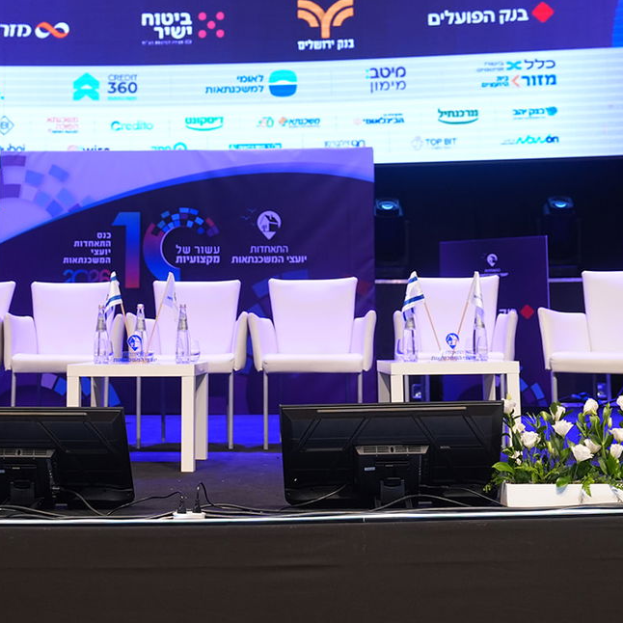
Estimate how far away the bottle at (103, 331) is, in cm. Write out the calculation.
Edges: (103, 305), (103, 363)
Physical span ≈ 25.8 cm
Span in pixels = 363 − 305 = 58 px
Focal length ≈ 1160 px
Distance from the camera = focal length × physical span ÷ span in pixels = 1160 × 25.8 ÷ 58 = 516.0 cm
